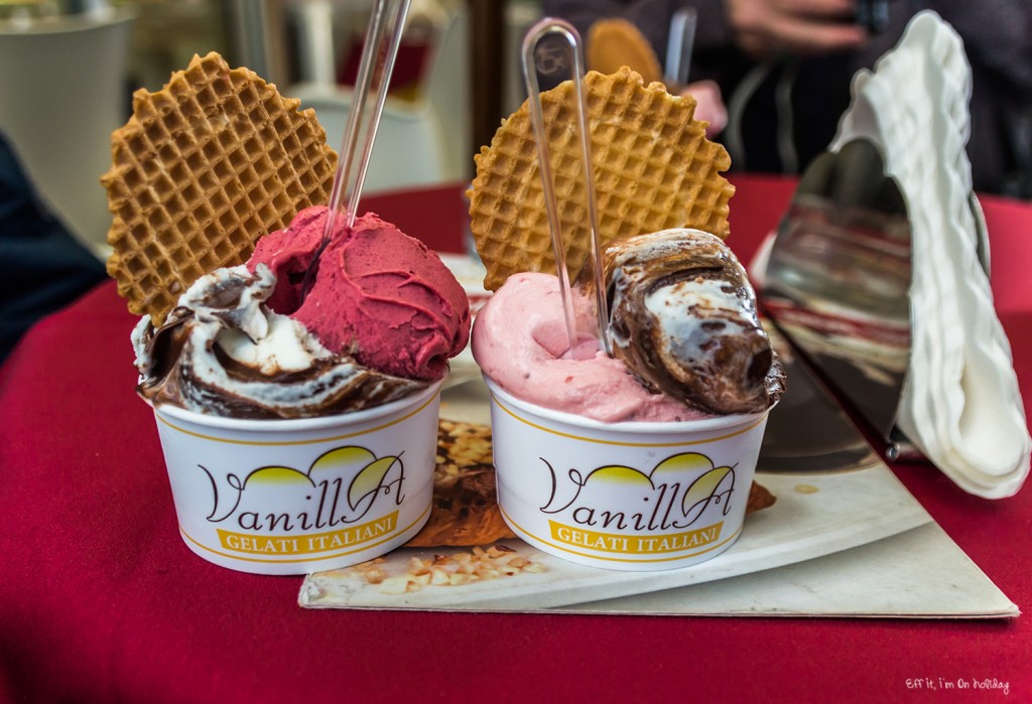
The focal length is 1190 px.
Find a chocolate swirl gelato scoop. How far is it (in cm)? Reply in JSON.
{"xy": [250, 357], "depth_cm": 33.6}
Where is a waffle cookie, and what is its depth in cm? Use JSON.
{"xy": [206, 178], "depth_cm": 38.9}
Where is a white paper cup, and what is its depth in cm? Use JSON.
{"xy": [301, 484], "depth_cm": 34.5}
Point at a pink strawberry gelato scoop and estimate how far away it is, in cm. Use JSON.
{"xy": [369, 293], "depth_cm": 34.7}
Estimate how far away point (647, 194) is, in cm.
41.1
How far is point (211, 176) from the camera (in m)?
0.39
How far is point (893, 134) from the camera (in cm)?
49.4
